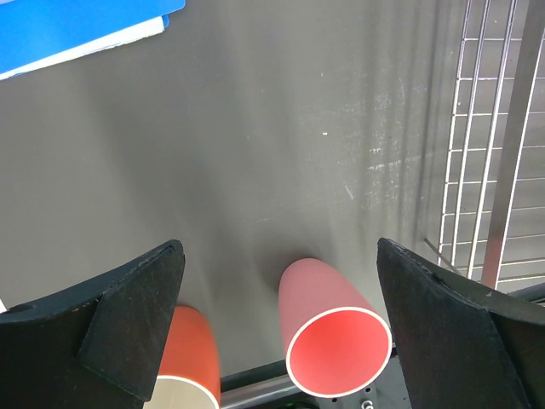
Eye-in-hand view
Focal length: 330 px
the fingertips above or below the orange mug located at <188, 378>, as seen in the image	Above.
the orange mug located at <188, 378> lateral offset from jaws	Left 6.1 centimetres.
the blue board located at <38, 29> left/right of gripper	Left.
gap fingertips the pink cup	17.1 centimetres.
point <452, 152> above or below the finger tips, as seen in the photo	Above.
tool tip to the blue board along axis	16.6 centimetres.
